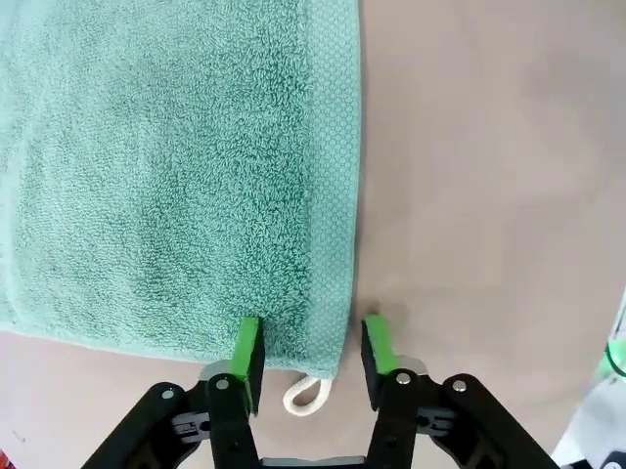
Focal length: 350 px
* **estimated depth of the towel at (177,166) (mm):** 134
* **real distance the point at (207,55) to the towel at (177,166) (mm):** 46
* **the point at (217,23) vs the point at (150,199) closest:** point at (217,23)
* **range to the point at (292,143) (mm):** 129
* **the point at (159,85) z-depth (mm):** 124
